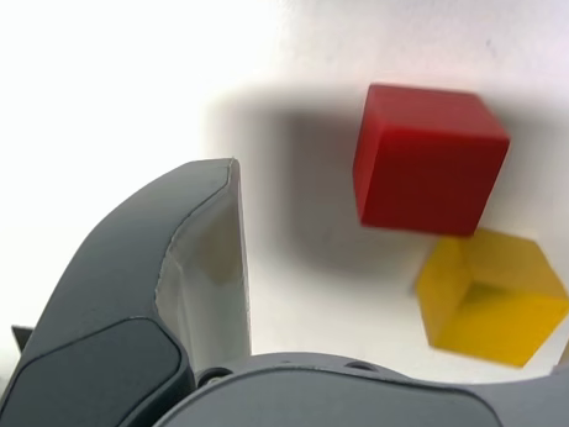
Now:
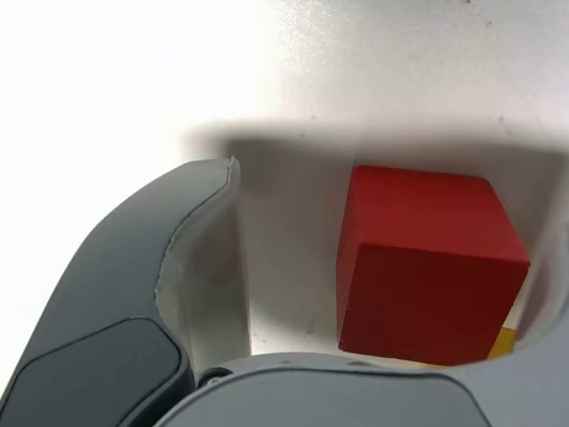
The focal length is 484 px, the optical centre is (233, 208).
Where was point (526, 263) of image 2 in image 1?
[506, 140]
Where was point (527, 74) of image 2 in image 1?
[509, 6]
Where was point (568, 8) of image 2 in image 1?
out of view
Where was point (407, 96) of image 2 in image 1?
[415, 25]
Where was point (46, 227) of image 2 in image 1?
[101, 148]
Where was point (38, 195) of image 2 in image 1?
[98, 117]
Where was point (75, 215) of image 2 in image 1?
[129, 135]
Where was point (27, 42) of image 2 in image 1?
out of view
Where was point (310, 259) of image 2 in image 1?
[329, 172]
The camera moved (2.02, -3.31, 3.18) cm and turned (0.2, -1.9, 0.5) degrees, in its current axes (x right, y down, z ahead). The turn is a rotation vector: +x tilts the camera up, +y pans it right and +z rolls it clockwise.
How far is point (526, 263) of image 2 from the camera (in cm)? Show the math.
Match in image 1: (506, 140)
Lens distortion: small
Corrected for the turn = (506, 140) rotated by (-0.2, 1.9, -0.5) degrees = (527, 138)
Parallax in y = 138 - 263 = -125 px
Pixels from centre = 138 - 208 = -70 px
Depth = (focal length * move down - pixels from centre * move ahead) / parallax = (484 * (-3.31) - (-70) * 3.18) / (-125) = (-1602.04 - (-222.6)) / (-125) = -1379.44 / (-125) = 11.0 cm
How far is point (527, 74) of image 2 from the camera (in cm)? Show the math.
Match in image 1: (509, 6)
Lens distortion: small
Corrected for the turn = (509, 6) rotated by (-0.2, 1.9, -0.5) degrees = (528, 2)
Parallax in y = 2 - 74 = -72 px
Pixels from centre = 2 - 208 = -206 px
Depth = (focal length * move down - pixels from centre * move ahead) / parallax = (484 * (-3.31) - (-206) * 3.18) / (-72) = (-1602.04 - (-655.08)) / (-72) = -946.96 / (-72) = 13.2 cm
